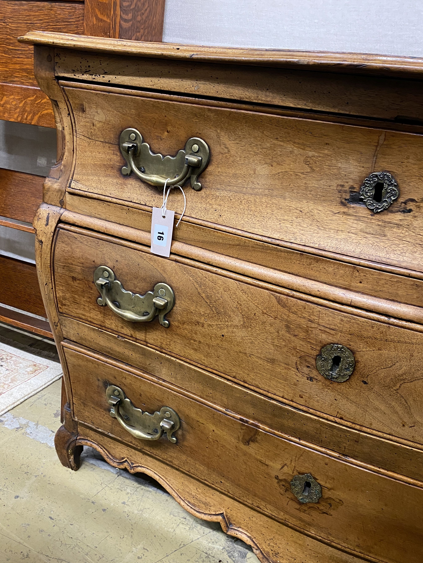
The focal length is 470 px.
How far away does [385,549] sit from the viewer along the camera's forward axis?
789 millimetres

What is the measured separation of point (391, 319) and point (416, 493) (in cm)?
29

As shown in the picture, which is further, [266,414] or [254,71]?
[266,414]

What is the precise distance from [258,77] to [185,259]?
313 mm

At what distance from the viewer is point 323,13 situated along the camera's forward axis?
117 centimetres

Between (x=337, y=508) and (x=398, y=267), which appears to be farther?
(x=337, y=508)

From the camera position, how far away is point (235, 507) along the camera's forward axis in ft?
3.06

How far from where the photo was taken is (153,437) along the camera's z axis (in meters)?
0.97

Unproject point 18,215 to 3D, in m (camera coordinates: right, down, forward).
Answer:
(-0.64, -0.22, 1.55)

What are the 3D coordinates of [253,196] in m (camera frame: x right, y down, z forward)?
(0.07, -0.13, 0.73)

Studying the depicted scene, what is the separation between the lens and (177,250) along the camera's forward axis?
2.67ft

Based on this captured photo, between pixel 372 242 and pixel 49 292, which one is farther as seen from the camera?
pixel 49 292

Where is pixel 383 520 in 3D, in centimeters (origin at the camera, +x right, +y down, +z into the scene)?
(28, 39, 77)

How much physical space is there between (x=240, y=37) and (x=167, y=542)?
4.19ft

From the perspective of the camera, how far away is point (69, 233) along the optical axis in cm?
92

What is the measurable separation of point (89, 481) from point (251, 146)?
0.91 m

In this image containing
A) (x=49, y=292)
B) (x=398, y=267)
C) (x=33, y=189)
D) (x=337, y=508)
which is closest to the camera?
(x=398, y=267)

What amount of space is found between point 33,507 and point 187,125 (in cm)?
91

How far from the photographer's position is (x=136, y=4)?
1.23 metres

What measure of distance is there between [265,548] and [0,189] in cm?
133

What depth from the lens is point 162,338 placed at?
883 millimetres

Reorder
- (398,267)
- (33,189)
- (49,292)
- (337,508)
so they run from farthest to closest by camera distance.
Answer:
(33,189) > (49,292) > (337,508) > (398,267)

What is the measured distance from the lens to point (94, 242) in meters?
0.89
